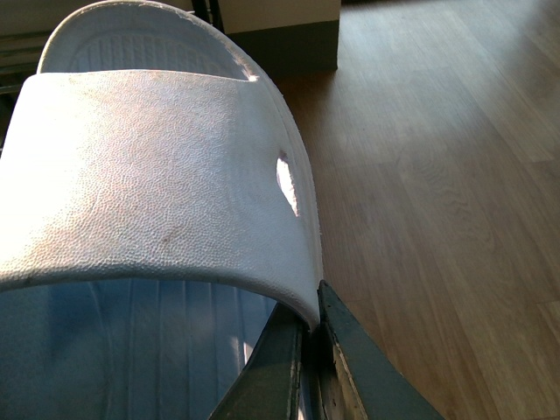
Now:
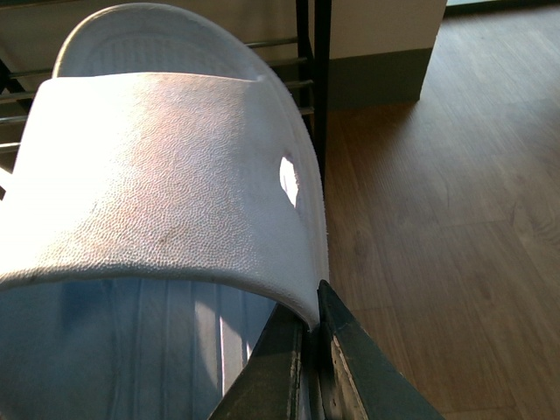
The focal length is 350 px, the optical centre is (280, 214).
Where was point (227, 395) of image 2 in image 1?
on the gripper
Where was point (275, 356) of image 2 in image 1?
on the gripper
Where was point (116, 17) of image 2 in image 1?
moved
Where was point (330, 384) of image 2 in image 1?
on the gripper
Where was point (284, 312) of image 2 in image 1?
on the gripper
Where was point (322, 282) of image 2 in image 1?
on the gripper
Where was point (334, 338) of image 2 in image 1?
on the gripper
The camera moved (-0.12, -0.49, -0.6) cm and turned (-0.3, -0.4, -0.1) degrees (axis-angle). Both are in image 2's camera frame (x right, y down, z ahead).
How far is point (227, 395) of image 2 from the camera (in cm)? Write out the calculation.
Same point in image 1: it moves with the camera, so can't triangulate
Estimated depth ≈ 5.9 cm
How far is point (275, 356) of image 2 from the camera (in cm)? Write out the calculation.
Same point in image 1: it moves with the camera, so can't triangulate
Estimated depth ≈ 6.7 cm
